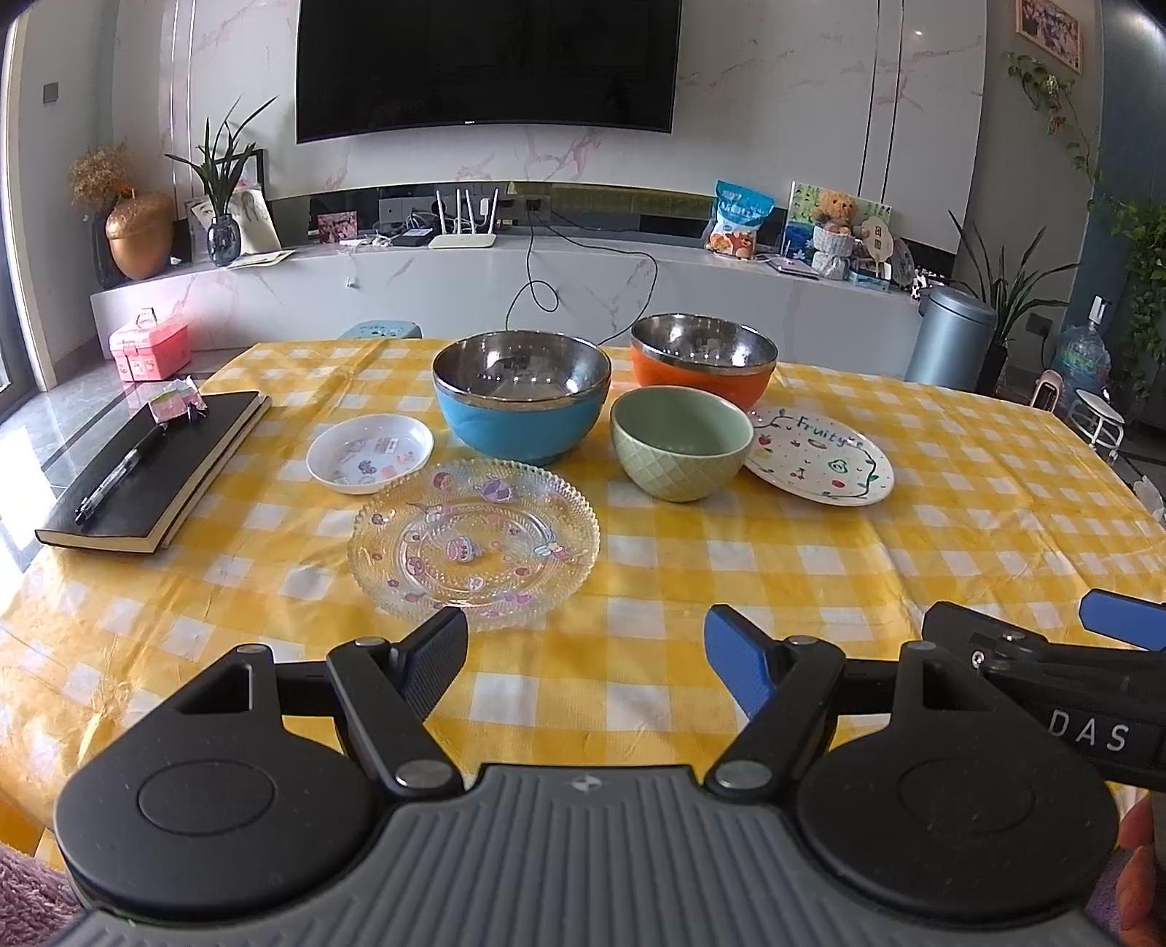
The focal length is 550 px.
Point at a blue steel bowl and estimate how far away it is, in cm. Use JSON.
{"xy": [516, 409], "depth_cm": 33.3}
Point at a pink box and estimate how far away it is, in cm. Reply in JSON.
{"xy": [147, 350], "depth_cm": 133.3}
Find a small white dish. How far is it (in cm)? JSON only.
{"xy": [358, 455], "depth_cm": 39.1}
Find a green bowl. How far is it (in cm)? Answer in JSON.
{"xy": [670, 429], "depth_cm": 40.1}
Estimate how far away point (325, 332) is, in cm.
158.3
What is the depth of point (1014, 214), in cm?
143.8
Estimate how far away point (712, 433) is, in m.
0.395
